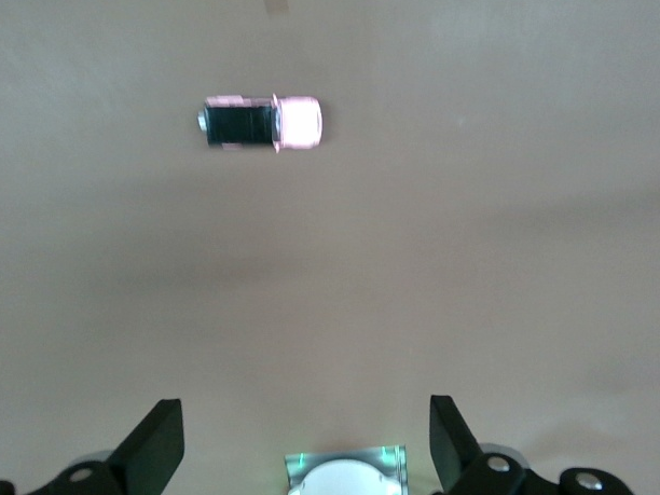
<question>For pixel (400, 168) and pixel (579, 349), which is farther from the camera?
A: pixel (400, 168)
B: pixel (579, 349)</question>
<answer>B</answer>
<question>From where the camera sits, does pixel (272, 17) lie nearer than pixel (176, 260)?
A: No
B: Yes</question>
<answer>B</answer>
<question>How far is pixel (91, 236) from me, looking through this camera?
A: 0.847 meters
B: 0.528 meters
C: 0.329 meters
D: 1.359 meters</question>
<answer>B</answer>
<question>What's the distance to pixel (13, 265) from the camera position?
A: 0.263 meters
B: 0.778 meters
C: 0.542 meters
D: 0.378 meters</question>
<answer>C</answer>
